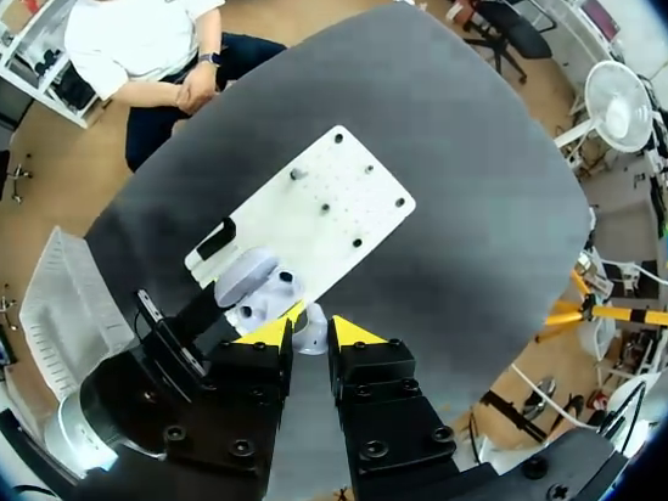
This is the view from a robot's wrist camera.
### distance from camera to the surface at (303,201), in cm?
It's roughly 33.1 cm from the lens.

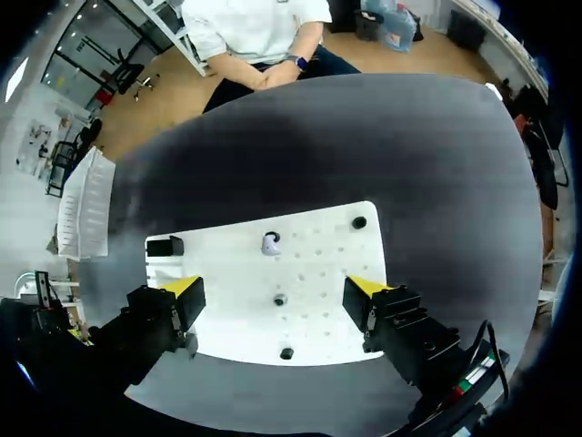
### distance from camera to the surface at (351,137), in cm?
It's roughly 19.0 cm from the lens.

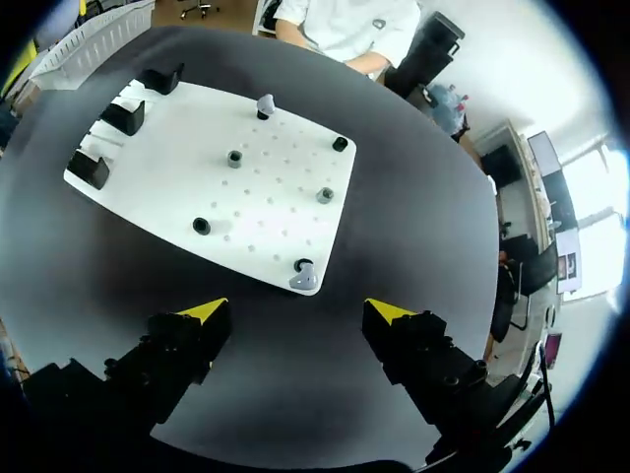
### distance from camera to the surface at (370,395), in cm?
It's roughly 15.5 cm from the lens.

